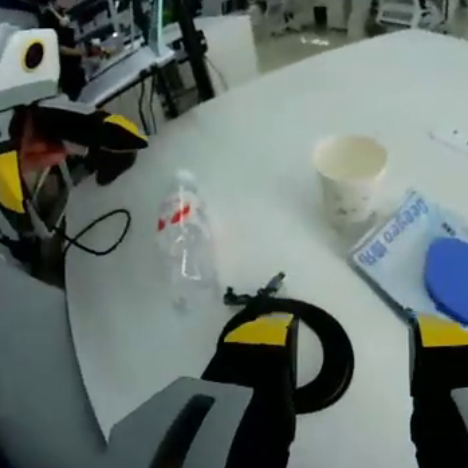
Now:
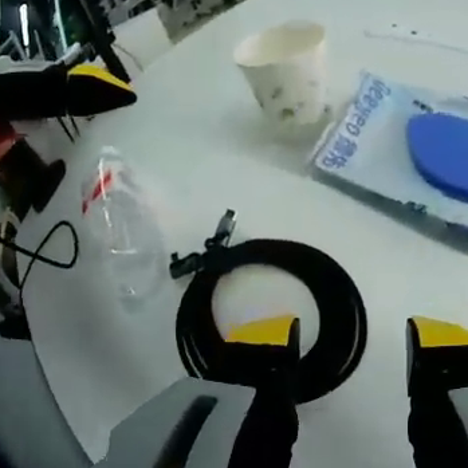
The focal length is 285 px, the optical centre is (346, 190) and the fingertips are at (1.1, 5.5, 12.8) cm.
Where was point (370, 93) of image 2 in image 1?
[410, 210]
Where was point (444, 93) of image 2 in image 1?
out of view
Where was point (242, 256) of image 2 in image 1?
[280, 306]
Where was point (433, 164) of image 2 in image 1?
[436, 283]
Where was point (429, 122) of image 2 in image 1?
[448, 246]
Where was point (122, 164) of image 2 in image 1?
[198, 198]
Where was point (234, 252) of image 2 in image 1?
[276, 302]
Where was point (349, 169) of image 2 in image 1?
[376, 268]
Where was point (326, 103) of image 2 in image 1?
[373, 210]
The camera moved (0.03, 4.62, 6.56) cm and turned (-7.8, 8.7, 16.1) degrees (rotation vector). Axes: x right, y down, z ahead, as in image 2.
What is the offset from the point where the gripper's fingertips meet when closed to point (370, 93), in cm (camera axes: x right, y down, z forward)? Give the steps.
Match in image 1: (410, 210)
Lens distortion: too large to triangulate
Depth ≈ 21.7 cm
Right of the camera ≈ 1.9 cm
Down from the camera ≈ -7.7 cm
Offset = (right, down, depth) − fingertips = (1.9, -7.7, 21.7) − (1.1, 5.5, 12.8) = (0.8, -13.2, 8.9) cm
Is that point where the fingertips would close? no
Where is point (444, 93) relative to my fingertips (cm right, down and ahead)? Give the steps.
Match in image 1: out of view, so can't triangulate
Depth ≈ 22.4 cm
Right of the camera ≈ 8.4 cm
Down from the camera ≈ -8.3 cm
Offset = (right, down, depth) − fingertips = (8.4, -8.3, 22.4) − (1.1, 5.5, 12.8) = (7.3, -13.8, 9.6) cm
Is that point where the fingertips would close? no
